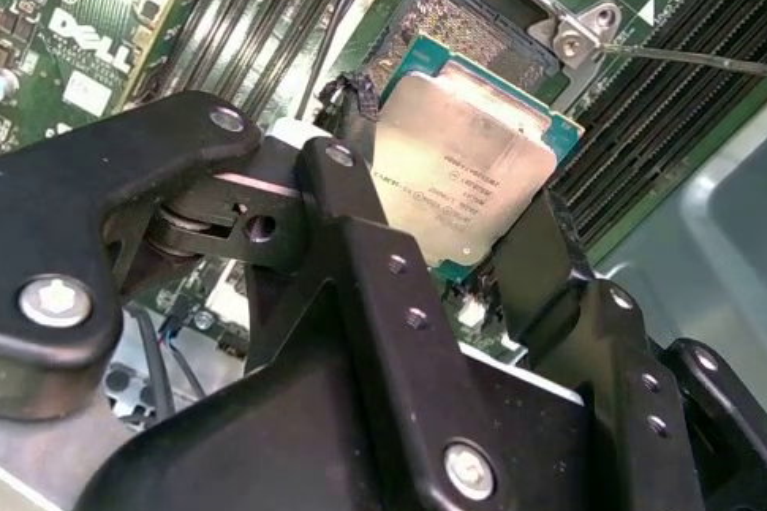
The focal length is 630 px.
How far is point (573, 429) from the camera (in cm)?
8.8
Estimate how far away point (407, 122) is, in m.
0.143
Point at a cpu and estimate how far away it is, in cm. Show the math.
Position in the image: (476, 177)
Endpoints: (376, 114), (526, 208)
Size in the image = sqrt((526 - 376)**2 + (208 - 114)**2) = 177 px
True size ~ 4.4 cm
Distance = focal length * true size / size in the image = 630 * 4.4 / 177 = 15.7 cm
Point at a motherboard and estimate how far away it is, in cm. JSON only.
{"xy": [102, 11], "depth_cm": 19.3}
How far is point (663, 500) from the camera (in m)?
0.074
